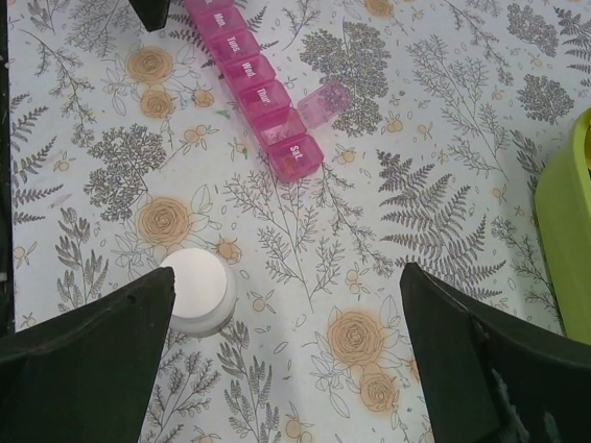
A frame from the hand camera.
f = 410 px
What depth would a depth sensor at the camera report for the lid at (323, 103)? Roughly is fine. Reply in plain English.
From where the picture was taken, the lid at (323, 103) is about 372 mm away.
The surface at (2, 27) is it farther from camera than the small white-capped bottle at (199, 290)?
Yes
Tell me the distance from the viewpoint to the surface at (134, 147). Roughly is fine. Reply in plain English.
The range from the camera to the surface at (134, 147) is 331 mm.
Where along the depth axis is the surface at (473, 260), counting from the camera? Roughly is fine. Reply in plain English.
Relative to the camera, the surface at (473, 260) sits at a depth of 345 mm.
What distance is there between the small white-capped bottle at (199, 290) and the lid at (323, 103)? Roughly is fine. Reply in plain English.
The lid at (323, 103) lies at a distance from the small white-capped bottle at (199, 290) of about 224 mm.
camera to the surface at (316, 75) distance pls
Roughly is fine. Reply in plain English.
In this image, the depth of the surface at (316, 75) is roughly 381 mm.
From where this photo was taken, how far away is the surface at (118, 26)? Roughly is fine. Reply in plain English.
The depth of the surface at (118, 26) is 366 mm.
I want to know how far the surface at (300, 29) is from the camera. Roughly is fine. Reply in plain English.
The surface at (300, 29) has a depth from the camera of 396 mm.
